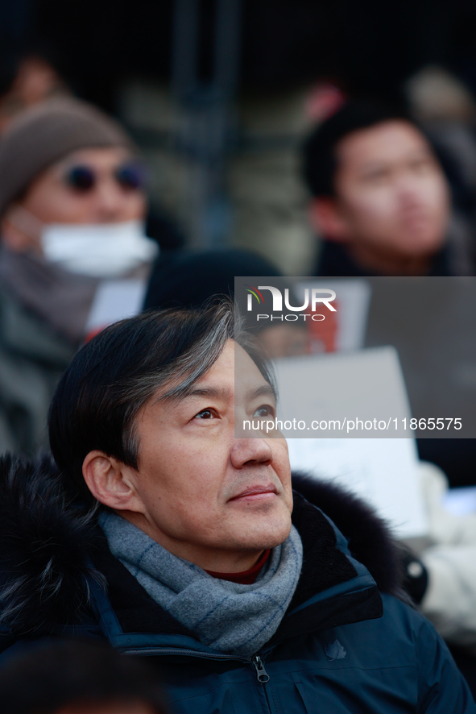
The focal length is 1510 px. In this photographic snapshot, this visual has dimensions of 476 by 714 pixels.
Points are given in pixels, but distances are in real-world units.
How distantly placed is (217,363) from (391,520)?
2.77 ft

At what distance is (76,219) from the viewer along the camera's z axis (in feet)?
24.4

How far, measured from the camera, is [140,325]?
127 inches

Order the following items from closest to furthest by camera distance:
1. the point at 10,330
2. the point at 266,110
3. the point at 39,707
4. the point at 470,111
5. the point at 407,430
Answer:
1. the point at 39,707
2. the point at 407,430
3. the point at 10,330
4. the point at 470,111
5. the point at 266,110

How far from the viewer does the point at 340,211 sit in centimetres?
731

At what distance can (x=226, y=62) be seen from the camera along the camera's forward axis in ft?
47.4

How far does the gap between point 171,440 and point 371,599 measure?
557 millimetres

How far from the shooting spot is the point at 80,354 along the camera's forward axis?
3.30m

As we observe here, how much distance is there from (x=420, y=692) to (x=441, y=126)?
6.13 meters

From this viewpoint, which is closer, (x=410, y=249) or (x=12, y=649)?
(x=12, y=649)

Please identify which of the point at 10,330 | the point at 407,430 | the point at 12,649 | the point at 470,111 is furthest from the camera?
the point at 470,111

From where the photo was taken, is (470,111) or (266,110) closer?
(470,111)

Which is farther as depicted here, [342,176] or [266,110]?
[266,110]

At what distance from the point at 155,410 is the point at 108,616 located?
42 centimetres

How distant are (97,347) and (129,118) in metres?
13.0

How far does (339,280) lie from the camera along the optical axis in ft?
20.3

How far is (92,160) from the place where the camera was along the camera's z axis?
7.45 meters

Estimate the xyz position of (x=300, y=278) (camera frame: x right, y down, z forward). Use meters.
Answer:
(0.17, -0.22, 4.19)

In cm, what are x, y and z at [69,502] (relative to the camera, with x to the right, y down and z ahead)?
(-37, 32, 331)

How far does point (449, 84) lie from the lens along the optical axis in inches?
434

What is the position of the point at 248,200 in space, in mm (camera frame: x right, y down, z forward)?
(114, -1702, 16375)

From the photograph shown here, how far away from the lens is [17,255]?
7090 millimetres

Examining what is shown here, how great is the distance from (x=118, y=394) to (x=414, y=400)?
4.00 feet
